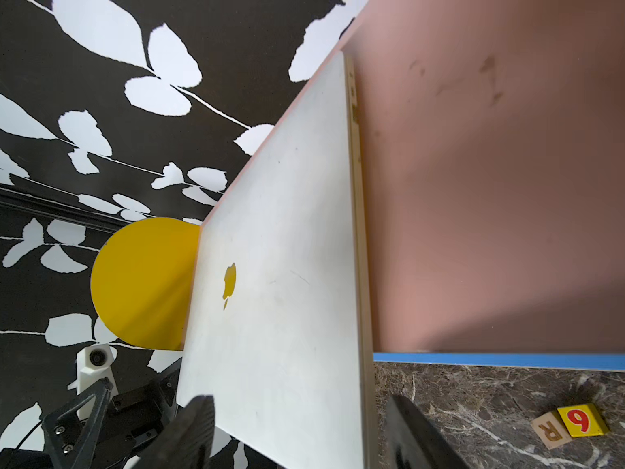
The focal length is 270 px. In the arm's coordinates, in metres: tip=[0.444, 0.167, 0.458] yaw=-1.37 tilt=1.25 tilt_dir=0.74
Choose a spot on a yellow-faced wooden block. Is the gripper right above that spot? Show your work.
Yellow-faced wooden block: pixel (581, 418)
Spot straight below the gripper: (346, 406)
Error right in the image ~ -0.035 m (measured parallel to the ground, though from here the point appears right of the landing spot)
Error up in the image ~ -0.009 m
Image right, in the arm's axes = (cos(yaw), sin(yaw)) = (cos(-1.37), sin(-1.37)) = (0.199, -0.980)
Image up, in the arm's axes = (-sin(yaw), cos(yaw)) = (0.980, 0.199)
Move = error right * image right + error up * image up = -0.035 * (0.199, -0.980) + (-0.009) * (0.980, 0.199) = (-0.016, 0.033) m
New position = tip + move = (0.444, 0.167) + (-0.016, 0.033) = (0.428, 0.200) m
Distance to move = sqrt((-0.016)**2 + 0.033**2) = 0.037 m
Lined up (within 0.02 m)? 0.037 >= 0.02, so no
